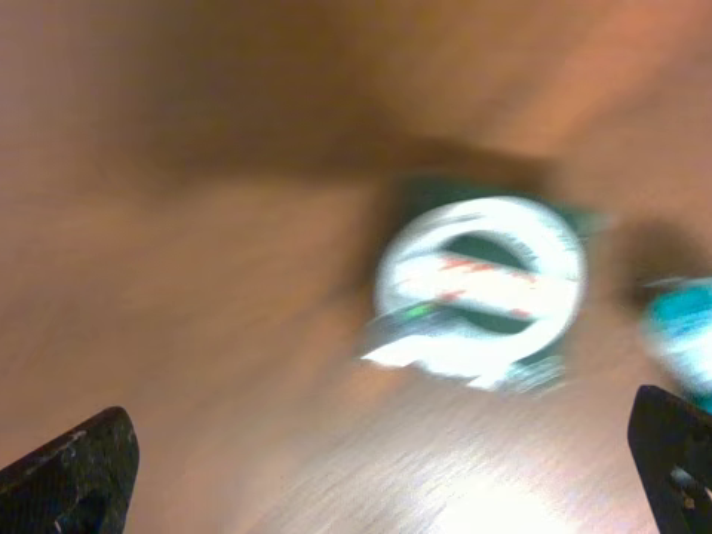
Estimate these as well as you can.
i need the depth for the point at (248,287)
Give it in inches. Approximately 7.1 inches.
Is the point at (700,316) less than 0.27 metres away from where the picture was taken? Yep
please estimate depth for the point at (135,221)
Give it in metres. Depth: 0.179 metres.
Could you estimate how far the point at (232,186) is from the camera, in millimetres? 179 millimetres or so.
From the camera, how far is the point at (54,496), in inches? It's about 2.8 inches away.
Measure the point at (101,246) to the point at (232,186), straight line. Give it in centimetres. I'd say 5.3 centimetres.
